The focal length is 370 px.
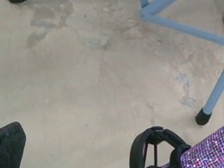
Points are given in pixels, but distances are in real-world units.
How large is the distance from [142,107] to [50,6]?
17.6cm

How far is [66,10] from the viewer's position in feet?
1.594

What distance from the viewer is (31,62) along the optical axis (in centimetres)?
43.6

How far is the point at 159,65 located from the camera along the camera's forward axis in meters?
0.547

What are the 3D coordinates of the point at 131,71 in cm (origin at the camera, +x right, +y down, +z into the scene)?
(2.9, -1.7, 51.4)

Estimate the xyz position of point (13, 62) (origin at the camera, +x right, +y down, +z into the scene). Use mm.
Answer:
(-106, -24, 424)

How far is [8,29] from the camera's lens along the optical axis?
433 mm

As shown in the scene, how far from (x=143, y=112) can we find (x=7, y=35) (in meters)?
0.196

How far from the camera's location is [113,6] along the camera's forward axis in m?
0.534

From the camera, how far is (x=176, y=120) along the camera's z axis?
530 millimetres

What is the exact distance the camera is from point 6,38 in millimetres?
429

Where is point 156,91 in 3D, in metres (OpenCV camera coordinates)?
(0.065, 0.010, 0.527)

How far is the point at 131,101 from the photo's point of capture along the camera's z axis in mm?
497

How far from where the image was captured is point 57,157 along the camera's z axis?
41.6 cm

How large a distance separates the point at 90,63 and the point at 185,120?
6.59 inches
